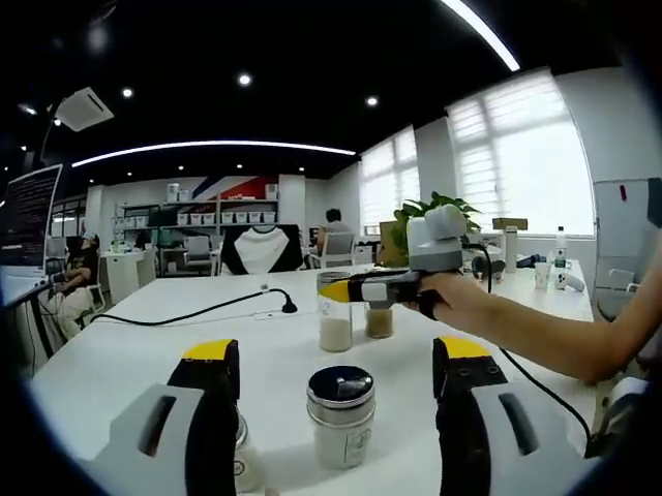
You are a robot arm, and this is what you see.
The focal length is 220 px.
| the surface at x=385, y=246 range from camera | 111.0 centimetres |
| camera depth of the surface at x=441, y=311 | 22.3 centimetres |
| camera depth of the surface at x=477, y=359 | 7.7 centimetres |
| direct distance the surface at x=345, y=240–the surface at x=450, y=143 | 186.7 centimetres |
